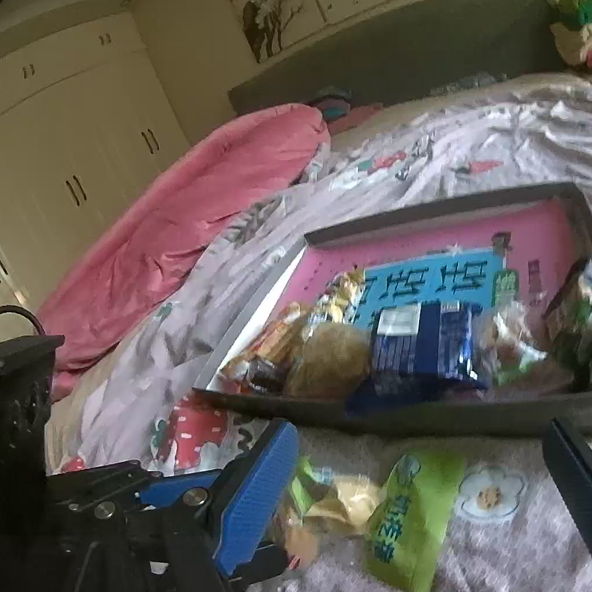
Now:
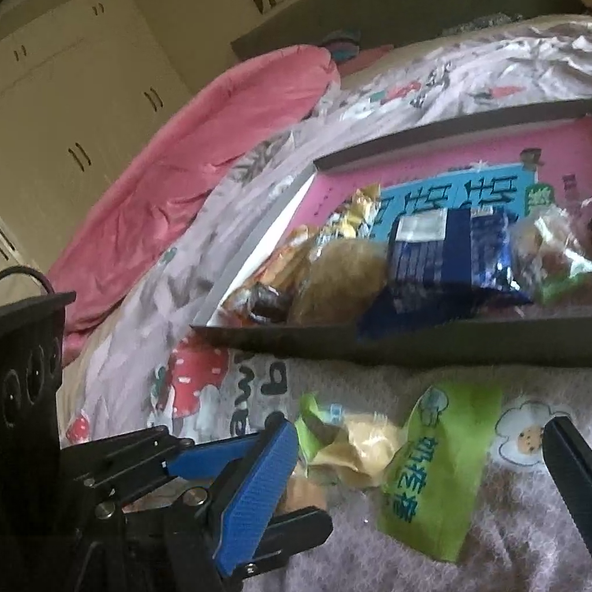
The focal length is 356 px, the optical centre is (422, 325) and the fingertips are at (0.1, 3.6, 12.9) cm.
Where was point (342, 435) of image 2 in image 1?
[332, 493]
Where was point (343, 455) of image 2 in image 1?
[332, 509]
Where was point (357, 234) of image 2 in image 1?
[344, 315]
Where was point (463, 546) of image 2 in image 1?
[432, 582]
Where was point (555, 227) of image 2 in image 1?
[511, 321]
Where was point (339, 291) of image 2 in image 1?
[329, 371]
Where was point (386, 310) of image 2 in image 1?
[369, 392]
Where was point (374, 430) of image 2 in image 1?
[359, 489]
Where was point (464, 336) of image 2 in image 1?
[433, 415]
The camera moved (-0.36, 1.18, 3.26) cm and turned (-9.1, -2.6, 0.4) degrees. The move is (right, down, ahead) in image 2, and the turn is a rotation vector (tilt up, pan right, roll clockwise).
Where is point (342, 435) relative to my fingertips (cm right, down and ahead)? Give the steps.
Match in image 1: (332, 493)
Lens distortion: too large to triangulate
Depth by eye ≈ 13.8 cm
Right of the camera ≈ -3.3 cm
Down from the camera ≈ 4.5 cm
From the fingertips = (right, down, depth) - fingertips = (-3.3, 4.5, 13.8) - (0.1, 3.6, 12.9) = (-3.4, 0.9, 0.9) cm
Between the fingers? maybe
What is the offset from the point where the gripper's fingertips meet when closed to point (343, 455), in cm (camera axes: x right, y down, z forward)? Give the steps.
Match in image 1: (332, 509)
Lens distortion: too large to triangulate
Depth by eye ≈ 13.6 cm
Right of the camera ≈ -3.3 cm
Down from the camera ≈ 5.3 cm
From the fingertips = (right, down, depth) - fingertips = (-3.3, 5.3, 13.6) - (0.1, 3.6, 12.9) = (-3.4, 1.7, 0.7) cm
Between the fingers? no
